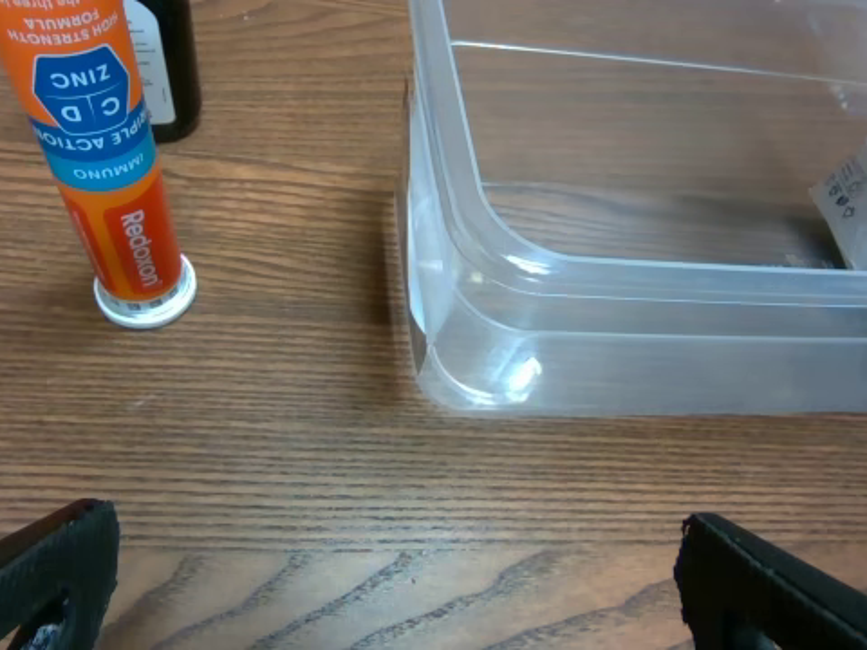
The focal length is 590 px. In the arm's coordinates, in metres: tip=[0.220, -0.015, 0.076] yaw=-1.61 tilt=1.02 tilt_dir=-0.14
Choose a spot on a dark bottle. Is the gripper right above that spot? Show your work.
Dark bottle: pixel (179, 91)
Where the gripper would land: (341, 603)
Gap right in the picture ~ -0.077 m
Gap up in the picture ~ 0.180 m
Picture right, in the arm's axes = (cos(yaw), sin(yaw)) = (cos(-1.61), sin(-1.61)) = (-0.039, -0.999)
Picture up, in the arm's axes = (-sin(yaw), cos(yaw)) = (0.999, -0.039)
Move = gap right * picture right + gap up * picture up = -0.077 * (-0.039, -0.999) + 0.180 * (0.999, -0.039) = (0.183, 0.070) m
Target = tip + move = (0.220, -0.015) + (0.183, 0.070) = (0.403, 0.055) m
Length of the move = sqrt(0.183**2 + 0.070**2) = 0.196 m
Lined up (within 0.02 m)? 0.196 >= 0.02, so no
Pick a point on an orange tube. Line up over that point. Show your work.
Orange tube: pixel (62, 42)
Where the gripper would land: (341, 603)
Gap right in the picture ~ -0.072 m
Gap up in the picture ~ 0.089 m
Picture right, in the arm's axes = (cos(yaw), sin(yaw)) = (cos(-1.61), sin(-1.61)) = (-0.039, -0.999)
Picture up, in the arm's axes = (-sin(yaw), cos(yaw)) = (0.999, -0.039)
Move = gap right * picture right + gap up * picture up = -0.072 * (-0.039, -0.999) + 0.089 * (0.999, -0.039) = (0.092, 0.068) m
Target = tip + move = (0.220, -0.015) + (0.092, 0.068) = (0.312, 0.053) m
Length of the move = sqrt(0.092**2 + 0.068**2) = 0.114 m
Lined up before moving (within 0.02 m)? 0.114 >= 0.02, so no
